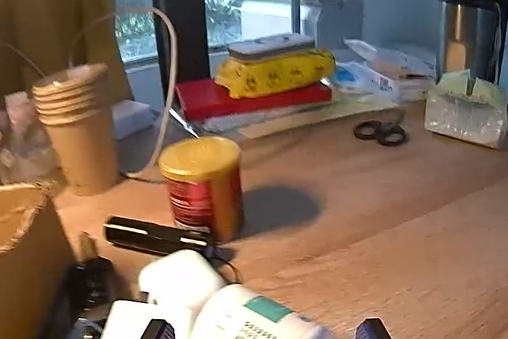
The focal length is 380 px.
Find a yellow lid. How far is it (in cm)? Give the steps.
Pixel: (195, 158)
Edges: (158, 164), (241, 153)
Apparent size = √((241 - 158)² + (164 - 153)²) = 84 px
Real size ≈ 5.7 cm
Distance = focal length × real size / apparent size = 380 × 5.7 / 84 = 25.8 cm
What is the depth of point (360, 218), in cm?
29.3
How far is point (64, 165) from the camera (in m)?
0.325
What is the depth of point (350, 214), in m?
0.297
